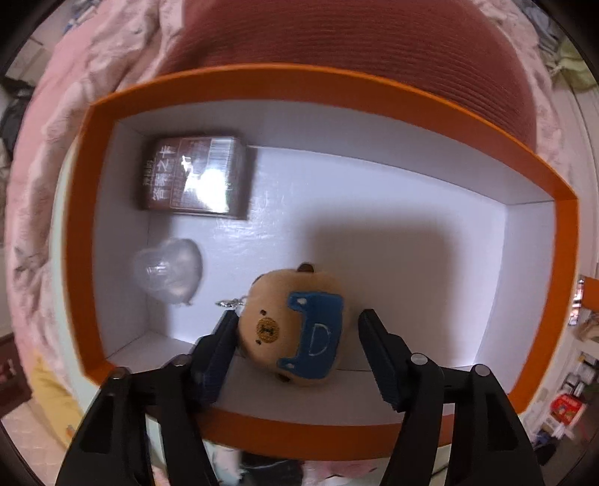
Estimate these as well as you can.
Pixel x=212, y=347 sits 82 millimeters from the camera.
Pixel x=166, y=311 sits 124 millimeters from the camera.
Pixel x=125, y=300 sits 109 millimeters from the camera.
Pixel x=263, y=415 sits 84 millimeters from the camera.
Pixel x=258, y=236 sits 119 millimeters from the camera.
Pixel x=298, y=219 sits 118 millimeters from the camera.
